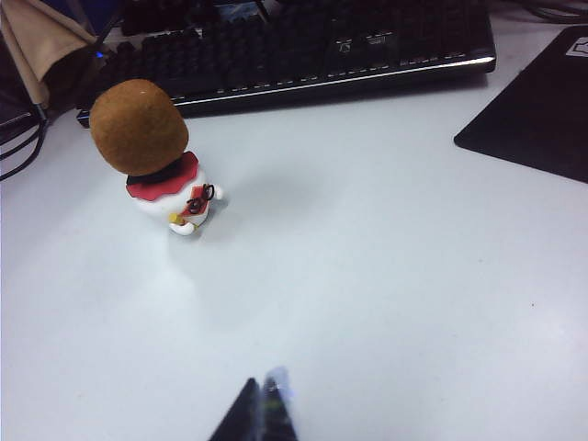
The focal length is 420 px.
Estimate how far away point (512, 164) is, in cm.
28.8
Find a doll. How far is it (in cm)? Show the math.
Pixel: (140, 132)
Endpoints: (110, 89), (201, 222)
Size in the image = sqrt((201 - 110)**2 + (222 - 89)**2) = 161 px
Real size ~ 10.5 cm
Depth = focal length * real size / size in the image = 420 * 10.5 / 161 = 27.4 cm
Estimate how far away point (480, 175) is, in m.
0.29
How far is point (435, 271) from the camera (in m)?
0.24
